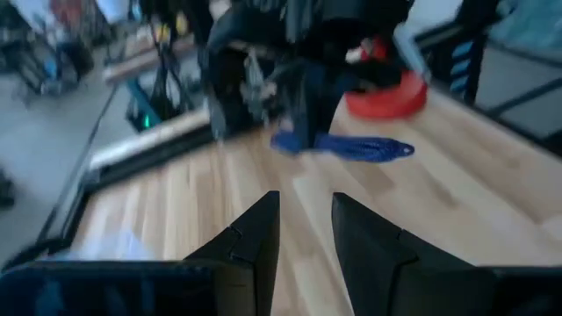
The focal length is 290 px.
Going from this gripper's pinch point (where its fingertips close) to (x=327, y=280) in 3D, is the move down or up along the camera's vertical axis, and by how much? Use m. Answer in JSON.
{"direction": "down", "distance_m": 0.120}

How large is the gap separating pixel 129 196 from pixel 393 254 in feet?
2.012

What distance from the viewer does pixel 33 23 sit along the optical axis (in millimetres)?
4201

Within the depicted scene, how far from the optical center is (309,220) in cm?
39.9

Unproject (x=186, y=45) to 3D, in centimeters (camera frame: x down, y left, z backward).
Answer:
(-59.3, 49.4, -145.3)

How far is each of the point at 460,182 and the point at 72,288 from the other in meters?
0.426

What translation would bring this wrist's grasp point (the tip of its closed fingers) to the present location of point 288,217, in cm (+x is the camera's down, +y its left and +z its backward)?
(6.3, 0.2, -30.4)

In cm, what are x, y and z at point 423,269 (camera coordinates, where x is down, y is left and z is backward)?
(2.1, -2.7, -5.5)

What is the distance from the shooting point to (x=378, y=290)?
0.223 feet

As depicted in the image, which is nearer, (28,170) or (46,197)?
(46,197)

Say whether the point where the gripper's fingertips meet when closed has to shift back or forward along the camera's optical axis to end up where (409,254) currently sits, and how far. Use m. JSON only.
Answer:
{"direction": "back", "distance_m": 0.048}

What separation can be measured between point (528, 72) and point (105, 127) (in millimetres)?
3905

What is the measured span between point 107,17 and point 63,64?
390.1 cm

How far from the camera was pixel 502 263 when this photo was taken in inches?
11.37

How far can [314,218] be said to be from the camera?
399mm

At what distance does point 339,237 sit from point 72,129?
14.223 ft

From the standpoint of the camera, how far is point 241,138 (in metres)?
0.608

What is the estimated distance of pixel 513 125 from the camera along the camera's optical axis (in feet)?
1.367

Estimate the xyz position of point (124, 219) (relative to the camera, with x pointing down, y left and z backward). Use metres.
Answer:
(0.108, 0.293, -0.522)

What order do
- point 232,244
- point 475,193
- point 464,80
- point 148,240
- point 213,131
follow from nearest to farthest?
1. point 232,244
2. point 475,193
3. point 148,240
4. point 213,131
5. point 464,80

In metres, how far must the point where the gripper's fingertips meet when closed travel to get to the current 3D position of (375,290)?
0.044

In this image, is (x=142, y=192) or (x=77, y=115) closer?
(x=142, y=192)

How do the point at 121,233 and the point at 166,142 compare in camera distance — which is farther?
the point at 166,142

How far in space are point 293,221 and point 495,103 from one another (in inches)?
70.61

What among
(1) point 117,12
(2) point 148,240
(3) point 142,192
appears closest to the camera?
(2) point 148,240

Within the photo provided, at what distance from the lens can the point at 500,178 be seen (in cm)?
35.9

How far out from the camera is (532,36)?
2.040m
